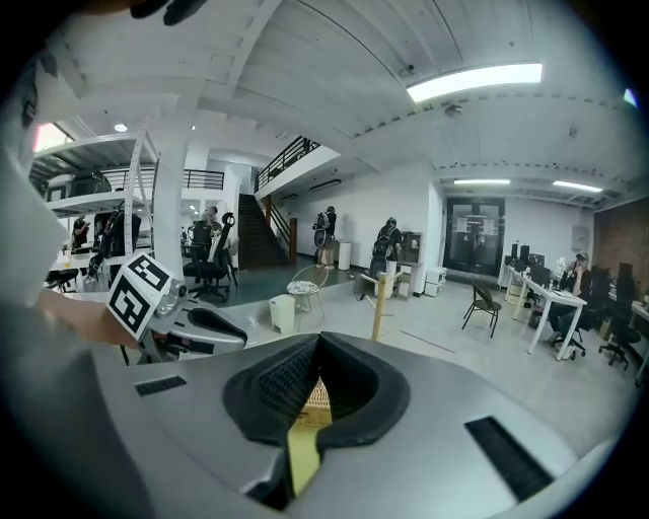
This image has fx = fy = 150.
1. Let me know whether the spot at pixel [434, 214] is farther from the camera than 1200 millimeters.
yes
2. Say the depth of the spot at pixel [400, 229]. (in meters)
3.027 meters
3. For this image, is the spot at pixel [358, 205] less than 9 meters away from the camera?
yes
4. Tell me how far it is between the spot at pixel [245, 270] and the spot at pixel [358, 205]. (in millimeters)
3190 millimeters
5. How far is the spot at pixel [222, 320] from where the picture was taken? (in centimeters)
20.6 centimeters
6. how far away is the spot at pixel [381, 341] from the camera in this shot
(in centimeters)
158.3 centimeters
